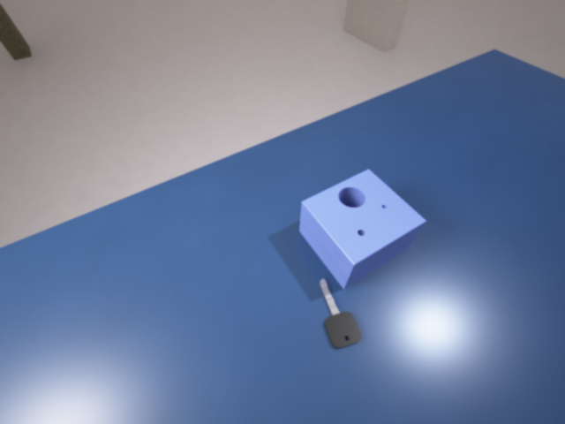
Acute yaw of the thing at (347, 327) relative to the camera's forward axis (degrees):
16
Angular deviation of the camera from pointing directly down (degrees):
37
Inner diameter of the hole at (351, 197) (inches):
1.0
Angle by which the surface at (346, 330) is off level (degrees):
0
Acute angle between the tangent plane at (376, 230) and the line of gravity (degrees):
90
